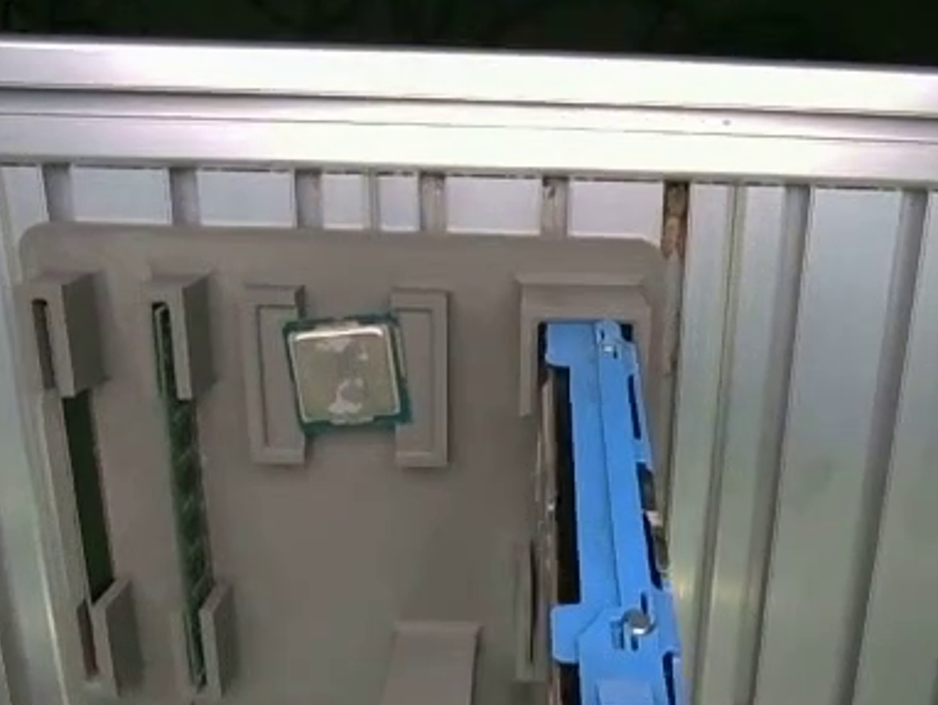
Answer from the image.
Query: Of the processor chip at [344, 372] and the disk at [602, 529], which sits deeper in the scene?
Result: processor chip
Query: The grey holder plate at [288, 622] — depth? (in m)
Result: 0.355
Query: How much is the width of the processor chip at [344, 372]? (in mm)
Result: 35
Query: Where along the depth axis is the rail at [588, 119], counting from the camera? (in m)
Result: 0.310
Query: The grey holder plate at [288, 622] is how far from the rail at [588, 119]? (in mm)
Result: 207
